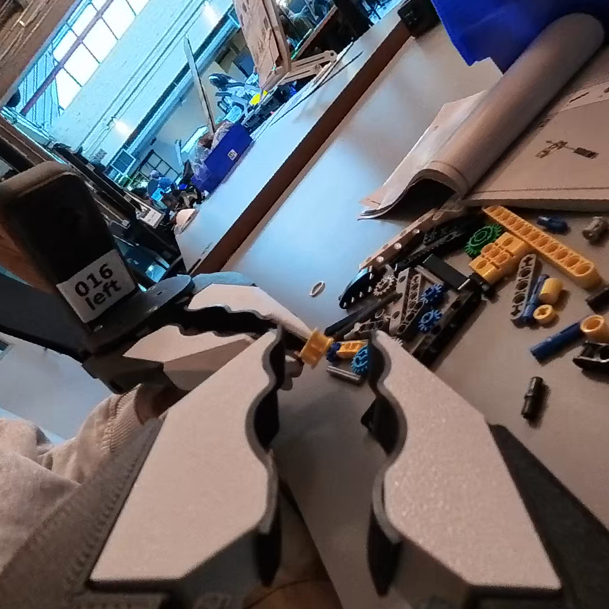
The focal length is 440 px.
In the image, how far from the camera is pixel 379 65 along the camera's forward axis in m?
0.862

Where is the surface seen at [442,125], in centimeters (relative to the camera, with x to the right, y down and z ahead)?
(12.5, -15.3, 41.2)

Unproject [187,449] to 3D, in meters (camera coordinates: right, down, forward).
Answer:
(-0.023, 0.029, 0.084)

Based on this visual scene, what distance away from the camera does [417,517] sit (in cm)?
6.7

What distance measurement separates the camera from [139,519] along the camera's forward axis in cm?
6.9

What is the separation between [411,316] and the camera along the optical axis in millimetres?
243

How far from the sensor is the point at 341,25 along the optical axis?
4455mm

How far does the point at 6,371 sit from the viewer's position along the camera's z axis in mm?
4484

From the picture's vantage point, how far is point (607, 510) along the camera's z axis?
0.364ft

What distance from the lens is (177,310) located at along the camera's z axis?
0.255 metres

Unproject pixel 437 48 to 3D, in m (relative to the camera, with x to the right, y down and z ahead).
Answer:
(0.181, -0.330, 0.634)

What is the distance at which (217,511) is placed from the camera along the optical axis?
0.069 meters
